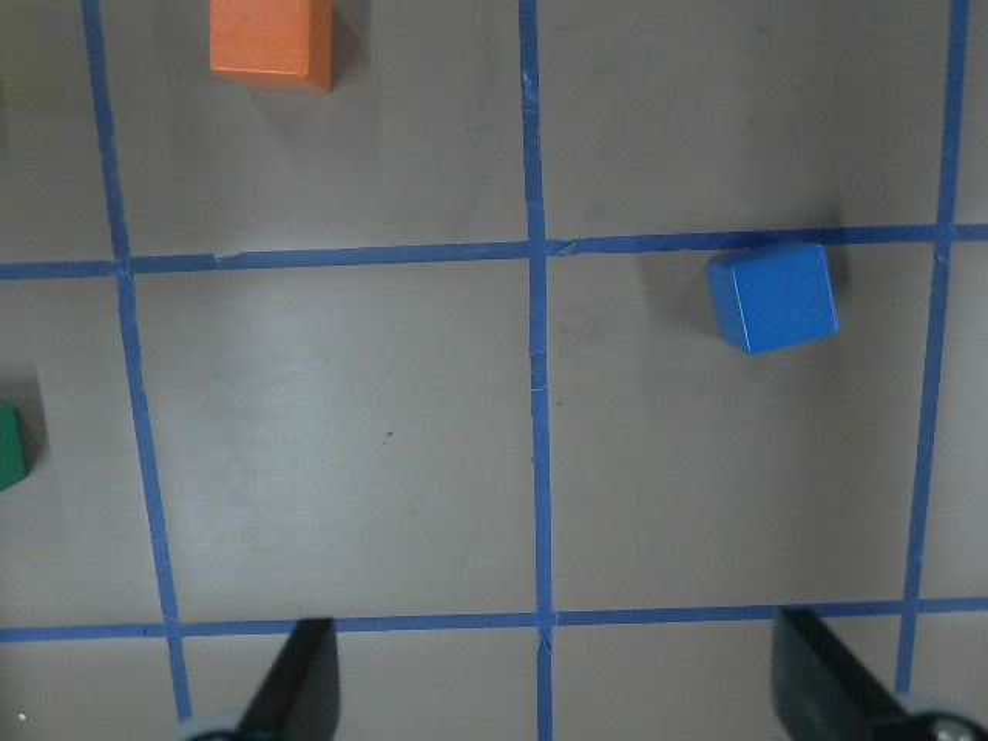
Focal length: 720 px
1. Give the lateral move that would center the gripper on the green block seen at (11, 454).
left by 12.2 in
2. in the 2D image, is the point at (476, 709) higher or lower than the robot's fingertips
lower
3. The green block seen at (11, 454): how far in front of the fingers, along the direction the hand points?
10.8 in
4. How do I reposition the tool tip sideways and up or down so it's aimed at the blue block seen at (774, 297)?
right by 5.1 in, up by 2.8 in
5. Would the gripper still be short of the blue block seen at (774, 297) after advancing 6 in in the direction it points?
yes
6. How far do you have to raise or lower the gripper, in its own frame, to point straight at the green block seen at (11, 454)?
down by 0.9 in
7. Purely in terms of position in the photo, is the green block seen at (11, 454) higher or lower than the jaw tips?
higher
